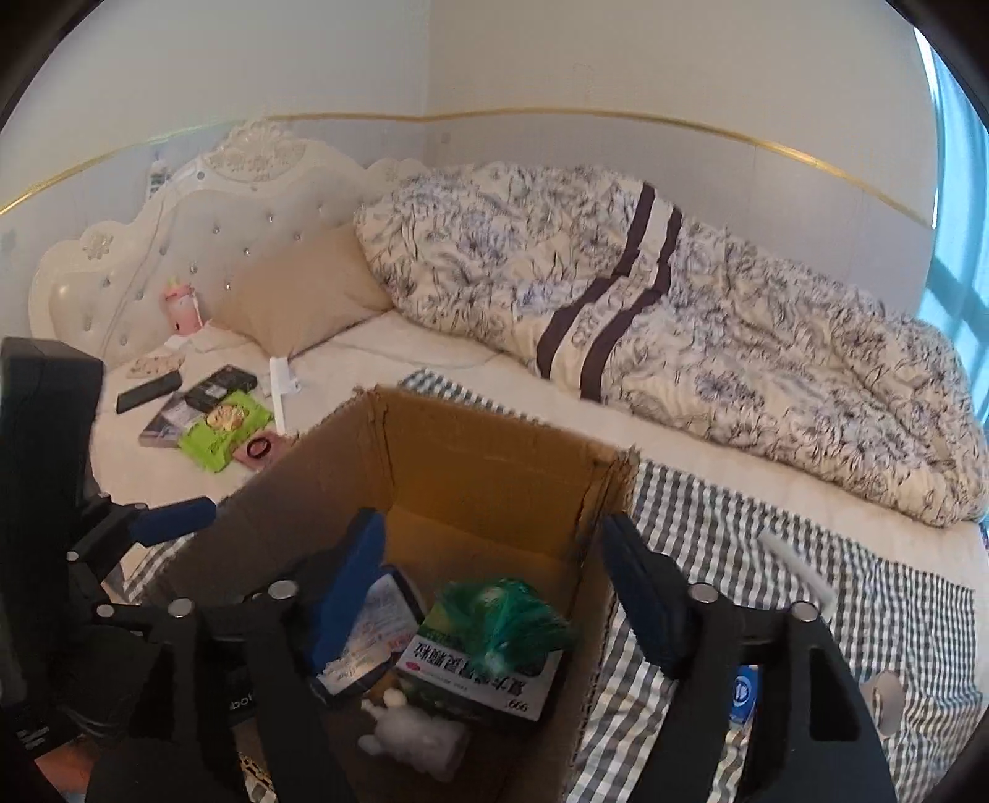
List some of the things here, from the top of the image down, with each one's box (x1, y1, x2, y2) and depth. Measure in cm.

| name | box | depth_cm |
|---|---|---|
| floral quilt | [355, 163, 989, 526] | 72.5 |
| beige pillow | [213, 224, 393, 357] | 70.3 |
| pink bottle | [164, 282, 203, 335] | 69.1 |
| brown cardboard box | [148, 389, 636, 803] | 33.5 |
| green snack bag | [178, 390, 272, 473] | 41.6 |
| green plastic bag | [440, 578, 575, 677] | 16.6 |

